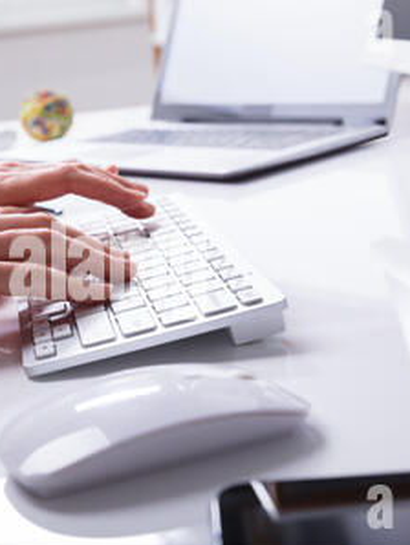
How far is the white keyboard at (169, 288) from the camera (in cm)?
51.1
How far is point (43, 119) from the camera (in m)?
1.224
